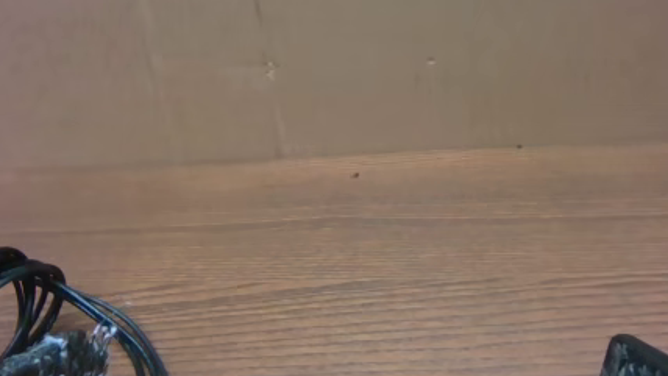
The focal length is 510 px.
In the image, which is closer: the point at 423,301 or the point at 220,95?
the point at 423,301

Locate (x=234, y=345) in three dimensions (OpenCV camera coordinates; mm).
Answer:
(-69, 111, 365)

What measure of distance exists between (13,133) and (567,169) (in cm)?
70.6

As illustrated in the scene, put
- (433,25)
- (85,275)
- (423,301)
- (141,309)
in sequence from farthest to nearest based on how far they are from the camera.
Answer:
(433,25)
(85,275)
(141,309)
(423,301)

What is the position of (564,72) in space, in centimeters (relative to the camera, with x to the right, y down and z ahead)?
(26.2, -13.1, 55.9)

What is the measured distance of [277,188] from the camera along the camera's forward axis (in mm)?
583

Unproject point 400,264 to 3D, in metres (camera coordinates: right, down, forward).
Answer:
(0.056, 0.064, 0.425)

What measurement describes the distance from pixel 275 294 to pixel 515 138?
36.0 cm

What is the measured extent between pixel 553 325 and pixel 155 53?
52.6cm

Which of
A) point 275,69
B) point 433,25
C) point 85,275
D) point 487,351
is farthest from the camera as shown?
point 275,69

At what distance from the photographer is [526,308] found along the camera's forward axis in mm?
358

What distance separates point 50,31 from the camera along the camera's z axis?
0.62 meters

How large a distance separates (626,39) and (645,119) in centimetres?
10.0

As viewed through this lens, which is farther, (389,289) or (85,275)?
(85,275)

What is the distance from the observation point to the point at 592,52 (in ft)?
1.79

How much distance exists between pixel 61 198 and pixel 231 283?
1.052 feet

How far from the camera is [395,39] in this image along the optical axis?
0.57 metres

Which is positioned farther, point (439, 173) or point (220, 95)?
point (220, 95)

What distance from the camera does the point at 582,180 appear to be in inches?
20.19

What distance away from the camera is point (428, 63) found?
57.6cm

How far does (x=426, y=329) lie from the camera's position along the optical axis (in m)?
0.35

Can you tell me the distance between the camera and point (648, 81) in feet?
1.81

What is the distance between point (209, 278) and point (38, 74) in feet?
1.34
